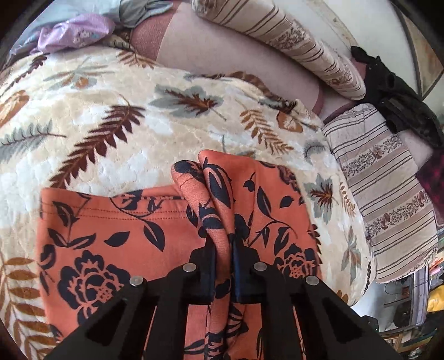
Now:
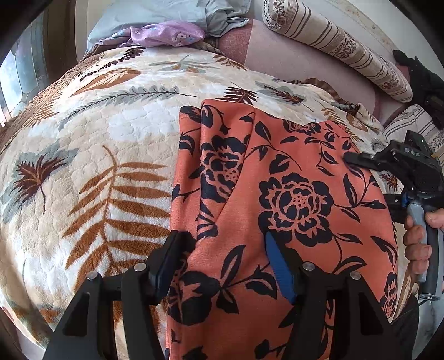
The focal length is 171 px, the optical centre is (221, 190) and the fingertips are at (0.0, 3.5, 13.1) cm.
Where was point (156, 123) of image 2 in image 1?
[22, 196]
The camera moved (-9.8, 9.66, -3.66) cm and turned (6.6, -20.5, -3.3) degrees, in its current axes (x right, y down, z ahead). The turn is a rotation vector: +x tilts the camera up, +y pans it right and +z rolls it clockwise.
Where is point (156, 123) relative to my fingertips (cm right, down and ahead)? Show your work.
In image 1: (22, 196)
Lens distortion: noticeable, but triangulation still works here
Without the rotation = (22, 196) rotated by (-6.6, 20.5, 3.3) degrees = (126, 205)
Disparity in y = 205 - 123 = 82 px
Pixels from centre = 205 - 190 = 15 px
Depth = (focal length * move down - pixels from centre * move ahead) / disparity = (171 * 9.66 - 15 * (-3.66)) / 82 = (1651.86 - (-54.9)) / 82 = 1706.76 / 82 = 20.8 cm
Right of the camera: about -8.8 cm
Down from the camera: about -9.1 cm
Offset = (right, down, depth) - fingertips = (-8.8, -9.1, 20.8) - (0.0, 3.5, 13.1) = (-8.8, -12.6, 7.7) cm
Between the fingers? no
